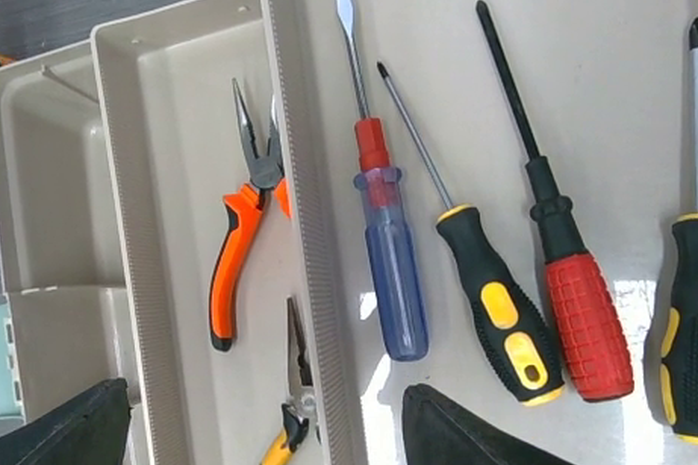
1. gap between jaw tips and the yellow-and-black handle near (517, 341)?
[A] 126 mm [B] 45 mm [C] 76 mm
[A] 126 mm
